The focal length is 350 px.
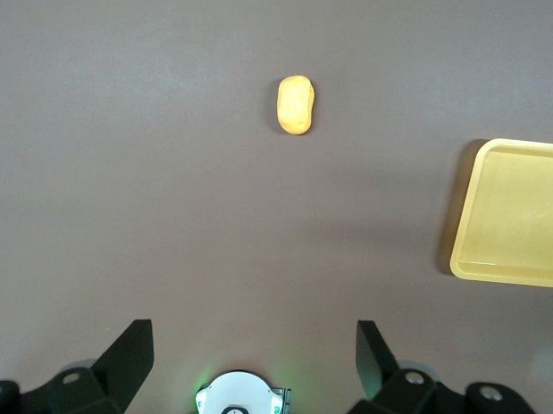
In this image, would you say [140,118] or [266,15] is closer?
[266,15]

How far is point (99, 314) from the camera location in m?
0.70

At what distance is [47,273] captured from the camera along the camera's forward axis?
0.68m

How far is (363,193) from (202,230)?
1.007ft

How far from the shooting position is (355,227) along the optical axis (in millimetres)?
647

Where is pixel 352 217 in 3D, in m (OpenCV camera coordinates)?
(0.141, 0.019, 0.643)

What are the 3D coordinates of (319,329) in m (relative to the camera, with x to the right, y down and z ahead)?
(0.087, 0.250, 0.700)

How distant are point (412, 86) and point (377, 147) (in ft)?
0.38

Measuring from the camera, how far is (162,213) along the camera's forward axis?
0.65m

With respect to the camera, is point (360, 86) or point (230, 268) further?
point (230, 268)

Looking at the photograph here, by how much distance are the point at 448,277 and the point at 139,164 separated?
2.036 ft

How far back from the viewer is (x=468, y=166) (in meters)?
0.62

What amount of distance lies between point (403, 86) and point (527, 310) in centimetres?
50.6

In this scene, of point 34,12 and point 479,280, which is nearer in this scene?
point 34,12

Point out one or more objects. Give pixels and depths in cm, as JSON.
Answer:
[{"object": "potato", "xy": [296, 105], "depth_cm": 54.0}, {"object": "tray", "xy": [516, 218], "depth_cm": 63.8}]

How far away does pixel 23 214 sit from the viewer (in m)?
0.66

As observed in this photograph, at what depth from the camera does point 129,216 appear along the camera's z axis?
65.2cm

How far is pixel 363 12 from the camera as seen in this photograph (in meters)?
0.56
